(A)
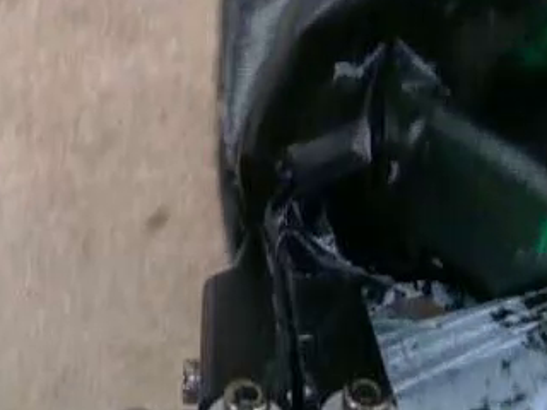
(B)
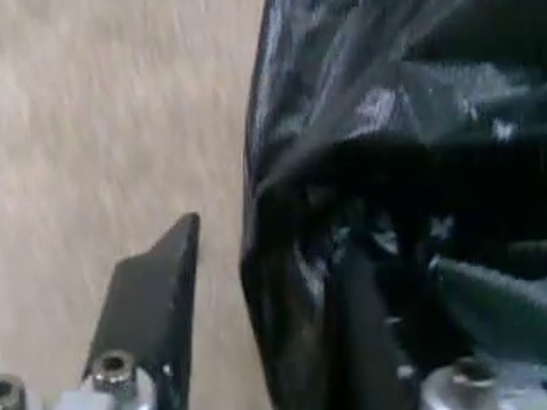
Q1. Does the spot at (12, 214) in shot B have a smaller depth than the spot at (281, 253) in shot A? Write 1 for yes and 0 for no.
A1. 0

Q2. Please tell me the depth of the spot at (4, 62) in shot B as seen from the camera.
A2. approx. 472 millimetres

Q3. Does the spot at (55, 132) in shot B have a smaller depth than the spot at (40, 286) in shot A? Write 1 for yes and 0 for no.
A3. 0

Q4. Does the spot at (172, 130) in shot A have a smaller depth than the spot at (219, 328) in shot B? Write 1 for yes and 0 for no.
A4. 0

